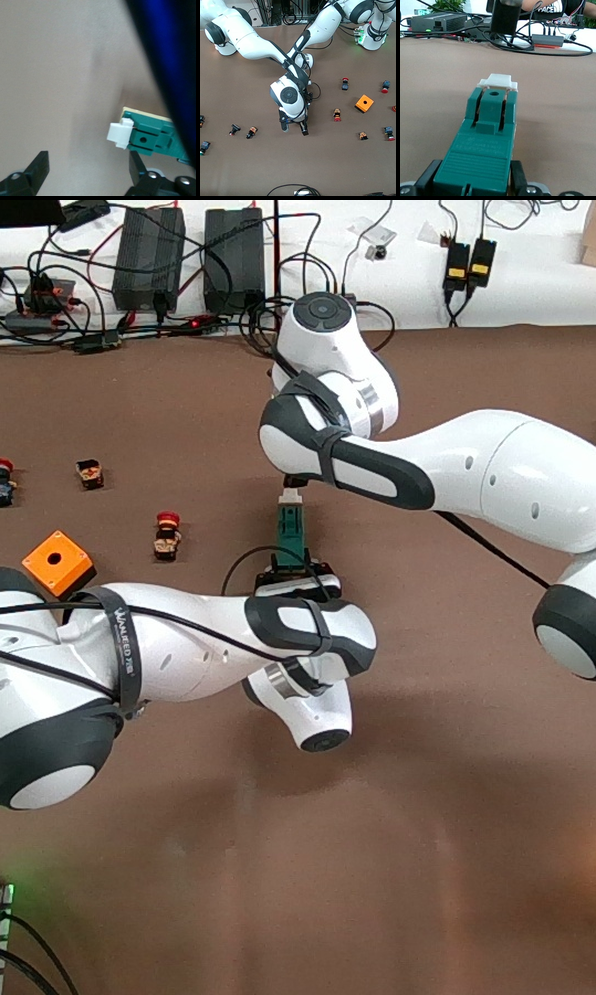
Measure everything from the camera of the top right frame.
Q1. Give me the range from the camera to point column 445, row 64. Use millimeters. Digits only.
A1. 423

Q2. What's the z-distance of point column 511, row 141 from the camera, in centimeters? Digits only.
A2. 16.0

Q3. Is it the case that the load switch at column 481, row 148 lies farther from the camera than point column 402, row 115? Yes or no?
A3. No

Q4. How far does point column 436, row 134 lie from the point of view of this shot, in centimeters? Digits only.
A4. 21.2

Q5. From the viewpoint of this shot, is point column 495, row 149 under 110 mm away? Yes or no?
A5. No

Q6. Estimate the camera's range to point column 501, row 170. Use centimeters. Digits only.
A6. 13.4

